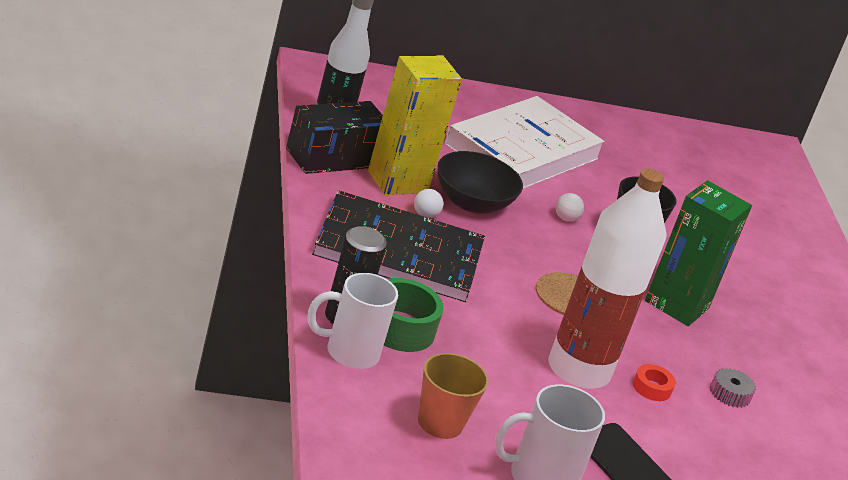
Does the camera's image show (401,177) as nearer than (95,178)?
Yes

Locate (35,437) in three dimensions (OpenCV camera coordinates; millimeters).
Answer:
(-671, 341, 3120)

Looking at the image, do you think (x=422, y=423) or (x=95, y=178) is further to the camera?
(x=95, y=178)

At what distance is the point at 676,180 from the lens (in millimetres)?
2891

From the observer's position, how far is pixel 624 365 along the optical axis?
2439 millimetres

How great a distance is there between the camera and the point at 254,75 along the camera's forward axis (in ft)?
14.21

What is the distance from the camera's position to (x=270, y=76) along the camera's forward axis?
296.1cm

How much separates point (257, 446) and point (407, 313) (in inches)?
36.12

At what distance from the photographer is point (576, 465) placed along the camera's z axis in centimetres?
214.7

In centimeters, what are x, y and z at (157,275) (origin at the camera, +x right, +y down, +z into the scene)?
(-52.9, 7.1, 358.6)

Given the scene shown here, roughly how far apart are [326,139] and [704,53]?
2.441 feet

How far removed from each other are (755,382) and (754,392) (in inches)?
2.29

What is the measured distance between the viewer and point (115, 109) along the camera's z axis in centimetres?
405.2

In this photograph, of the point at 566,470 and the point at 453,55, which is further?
the point at 453,55

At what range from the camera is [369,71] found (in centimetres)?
293.6

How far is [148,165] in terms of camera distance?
153.52 inches

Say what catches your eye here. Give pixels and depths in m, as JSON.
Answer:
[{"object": "box", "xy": [414, 124], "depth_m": 2.580}, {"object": "bowl", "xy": [478, 181], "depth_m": 2.716}]

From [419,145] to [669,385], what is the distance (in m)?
0.52
